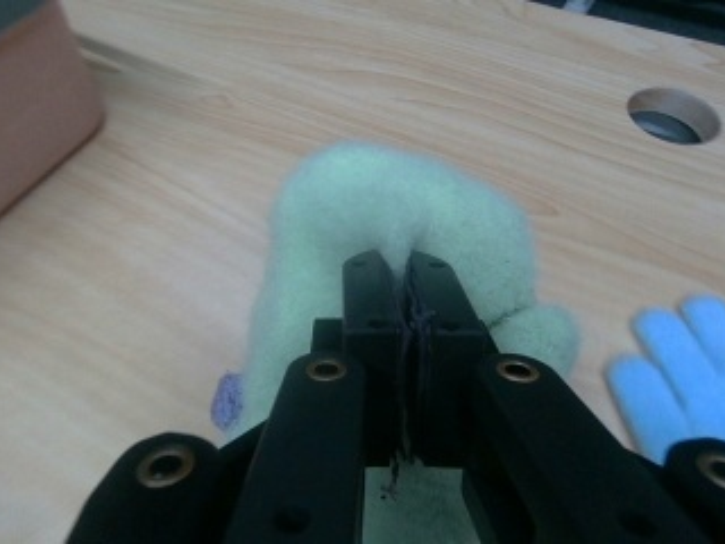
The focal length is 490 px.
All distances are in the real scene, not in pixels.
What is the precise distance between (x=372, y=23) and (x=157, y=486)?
345 millimetres

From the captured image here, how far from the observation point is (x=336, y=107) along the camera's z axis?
28.6cm

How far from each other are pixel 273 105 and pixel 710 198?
0.775ft

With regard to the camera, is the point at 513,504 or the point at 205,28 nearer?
the point at 513,504

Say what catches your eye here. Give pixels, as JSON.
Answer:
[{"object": "green mitten", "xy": [397, 216]}]

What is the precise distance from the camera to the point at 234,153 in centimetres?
26.4

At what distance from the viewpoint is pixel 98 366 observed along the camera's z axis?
0.195m

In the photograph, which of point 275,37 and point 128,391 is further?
point 275,37

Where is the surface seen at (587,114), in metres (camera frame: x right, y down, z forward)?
(0.128, -0.090, 0.285)

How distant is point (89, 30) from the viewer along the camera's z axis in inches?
12.92

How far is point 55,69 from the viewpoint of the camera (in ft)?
0.755

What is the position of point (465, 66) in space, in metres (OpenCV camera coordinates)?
(0.064, -0.128, 0.309)

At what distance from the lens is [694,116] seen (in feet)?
0.936

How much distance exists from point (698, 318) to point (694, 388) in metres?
0.033

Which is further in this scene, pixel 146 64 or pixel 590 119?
pixel 146 64

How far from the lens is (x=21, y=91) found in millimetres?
218

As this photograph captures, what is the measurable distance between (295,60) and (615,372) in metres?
0.252

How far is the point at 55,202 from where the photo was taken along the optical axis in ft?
0.795
